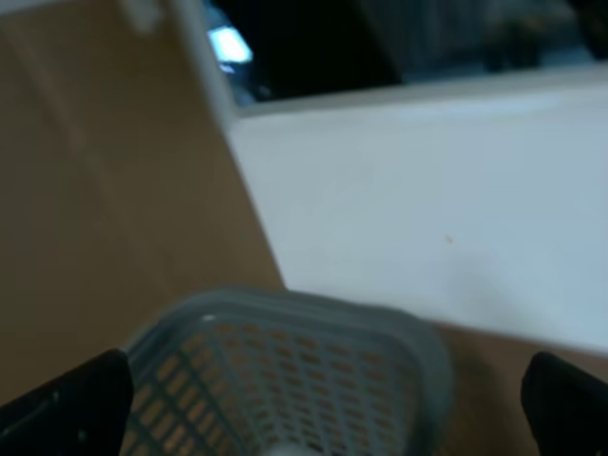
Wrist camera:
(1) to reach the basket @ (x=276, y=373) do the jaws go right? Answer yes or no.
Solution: no
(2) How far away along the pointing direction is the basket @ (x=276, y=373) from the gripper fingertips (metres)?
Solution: 0.264 m
